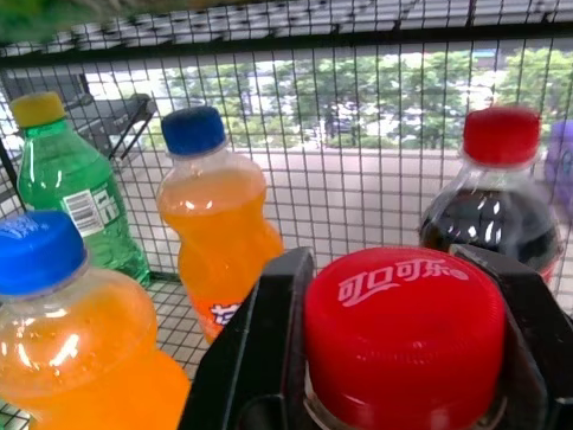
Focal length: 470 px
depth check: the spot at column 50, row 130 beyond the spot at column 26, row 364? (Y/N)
Y.
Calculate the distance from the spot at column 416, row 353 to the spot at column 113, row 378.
131 mm.
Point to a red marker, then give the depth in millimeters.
Not in the image.
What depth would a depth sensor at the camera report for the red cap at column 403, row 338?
64 mm.
